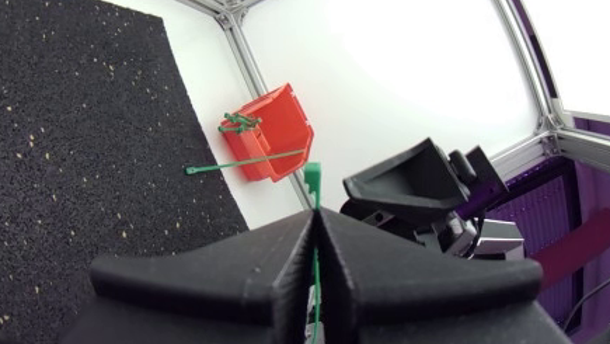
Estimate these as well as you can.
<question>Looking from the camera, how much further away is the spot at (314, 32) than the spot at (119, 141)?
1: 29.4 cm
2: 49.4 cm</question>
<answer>2</answer>
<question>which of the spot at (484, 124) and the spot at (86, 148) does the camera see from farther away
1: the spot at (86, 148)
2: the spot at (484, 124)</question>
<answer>2</answer>
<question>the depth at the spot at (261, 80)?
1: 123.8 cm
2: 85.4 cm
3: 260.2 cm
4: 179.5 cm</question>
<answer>2</answer>
